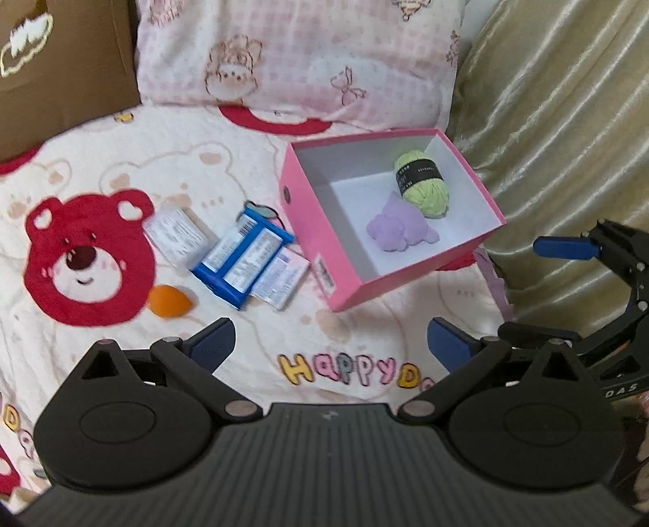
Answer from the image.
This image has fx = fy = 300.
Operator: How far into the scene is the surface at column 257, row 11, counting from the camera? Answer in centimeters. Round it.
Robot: 37 centimeters
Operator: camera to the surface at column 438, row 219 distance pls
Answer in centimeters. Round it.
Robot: 51 centimeters
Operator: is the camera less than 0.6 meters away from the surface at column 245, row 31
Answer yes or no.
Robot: yes
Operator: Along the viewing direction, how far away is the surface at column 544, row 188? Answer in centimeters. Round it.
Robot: 59 centimeters
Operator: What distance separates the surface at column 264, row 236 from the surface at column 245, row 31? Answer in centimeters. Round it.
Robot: 35 centimeters
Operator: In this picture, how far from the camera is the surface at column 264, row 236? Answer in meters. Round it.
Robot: 0.39 meters
